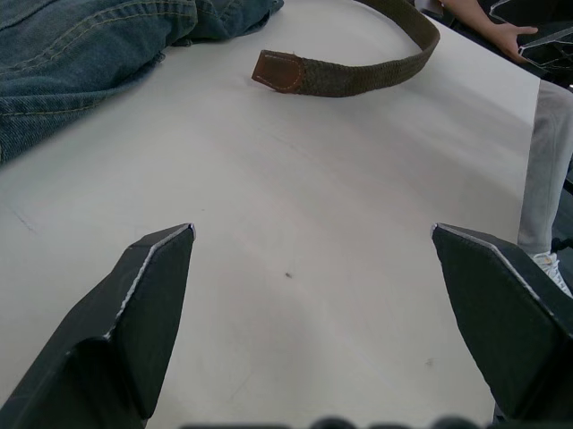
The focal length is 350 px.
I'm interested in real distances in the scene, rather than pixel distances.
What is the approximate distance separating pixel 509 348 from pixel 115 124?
0.681 ft

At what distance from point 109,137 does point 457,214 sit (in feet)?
0.713

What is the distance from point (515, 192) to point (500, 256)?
24.4 cm

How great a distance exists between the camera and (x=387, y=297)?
0.563 ft

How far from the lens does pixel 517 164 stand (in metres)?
0.306

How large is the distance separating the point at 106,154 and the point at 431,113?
0.905ft

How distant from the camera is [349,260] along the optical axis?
0.594 ft

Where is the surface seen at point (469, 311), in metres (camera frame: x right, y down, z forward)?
(0.043, 0.023, 0.082)

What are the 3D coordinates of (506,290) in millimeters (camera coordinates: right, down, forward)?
(44, 15, 69)

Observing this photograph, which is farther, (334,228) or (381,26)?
(381,26)

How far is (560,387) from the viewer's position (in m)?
0.058

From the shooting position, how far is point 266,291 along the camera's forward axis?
0.513 ft

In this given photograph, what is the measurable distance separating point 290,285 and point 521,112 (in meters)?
0.381

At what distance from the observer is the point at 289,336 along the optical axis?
0.478 feet

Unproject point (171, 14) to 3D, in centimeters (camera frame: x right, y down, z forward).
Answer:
(-8.5, -15.2, 26.8)

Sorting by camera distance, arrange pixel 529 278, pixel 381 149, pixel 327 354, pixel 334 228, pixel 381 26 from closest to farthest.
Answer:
pixel 529 278 → pixel 327 354 → pixel 334 228 → pixel 381 149 → pixel 381 26

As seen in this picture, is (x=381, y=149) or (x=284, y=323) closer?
(x=284, y=323)

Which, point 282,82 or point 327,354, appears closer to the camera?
point 327,354

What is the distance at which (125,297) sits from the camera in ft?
0.208

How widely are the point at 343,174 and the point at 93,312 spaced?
0.613 feet

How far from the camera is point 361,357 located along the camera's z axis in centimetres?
14.8

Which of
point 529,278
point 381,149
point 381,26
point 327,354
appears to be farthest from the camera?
point 381,26

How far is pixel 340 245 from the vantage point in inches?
7.34
